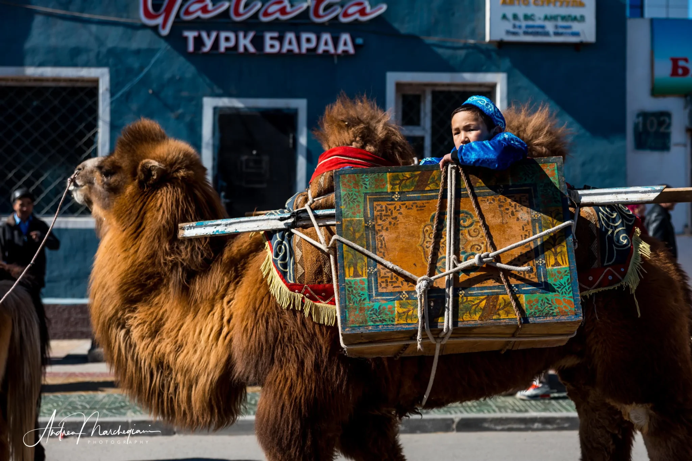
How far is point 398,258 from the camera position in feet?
8.42

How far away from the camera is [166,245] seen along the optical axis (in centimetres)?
306

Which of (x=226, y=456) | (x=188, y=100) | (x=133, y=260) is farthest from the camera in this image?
(x=188, y=100)

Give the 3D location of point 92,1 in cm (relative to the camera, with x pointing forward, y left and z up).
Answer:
(892, 348, 314)

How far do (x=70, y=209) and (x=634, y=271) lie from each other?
26.4 feet

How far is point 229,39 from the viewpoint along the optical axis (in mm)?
8883

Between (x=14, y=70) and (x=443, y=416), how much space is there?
7.24 m

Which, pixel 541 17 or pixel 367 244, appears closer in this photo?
pixel 367 244

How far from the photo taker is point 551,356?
3004 mm

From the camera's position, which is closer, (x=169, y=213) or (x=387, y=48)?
(x=169, y=213)

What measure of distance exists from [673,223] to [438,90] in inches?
155

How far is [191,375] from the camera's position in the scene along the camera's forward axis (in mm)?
2855

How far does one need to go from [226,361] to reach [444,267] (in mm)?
1043

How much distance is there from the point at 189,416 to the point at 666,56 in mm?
8772

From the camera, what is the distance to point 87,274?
8.92 m

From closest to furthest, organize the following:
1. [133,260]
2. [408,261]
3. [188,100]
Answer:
[408,261], [133,260], [188,100]

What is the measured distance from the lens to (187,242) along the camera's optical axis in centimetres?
307

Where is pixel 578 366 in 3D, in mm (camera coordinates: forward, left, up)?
(3109, -1110, -649)

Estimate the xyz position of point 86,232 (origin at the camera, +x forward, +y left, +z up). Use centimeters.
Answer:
(892, 356, -2)

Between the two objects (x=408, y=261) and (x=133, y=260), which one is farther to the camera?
(x=133, y=260)

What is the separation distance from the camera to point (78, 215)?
9102 mm

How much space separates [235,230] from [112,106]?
6967mm

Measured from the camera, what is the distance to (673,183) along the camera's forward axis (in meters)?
9.33
